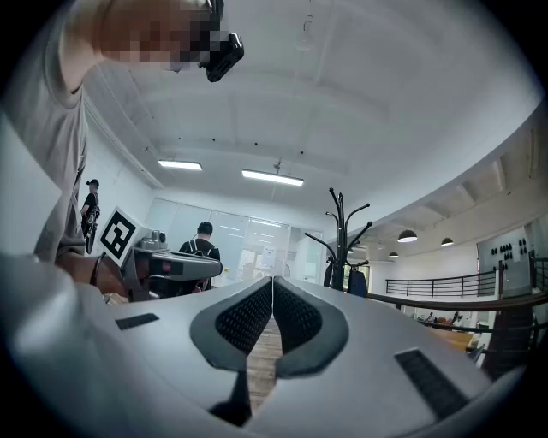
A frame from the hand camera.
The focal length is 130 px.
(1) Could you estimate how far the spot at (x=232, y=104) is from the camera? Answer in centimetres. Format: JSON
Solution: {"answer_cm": 195}
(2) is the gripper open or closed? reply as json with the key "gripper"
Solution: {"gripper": "closed"}
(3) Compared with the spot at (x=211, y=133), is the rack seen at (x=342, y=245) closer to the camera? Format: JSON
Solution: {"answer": true}
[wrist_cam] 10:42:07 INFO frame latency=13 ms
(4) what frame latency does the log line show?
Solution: 13 ms
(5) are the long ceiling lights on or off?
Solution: they're on
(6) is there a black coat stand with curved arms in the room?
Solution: yes, there is
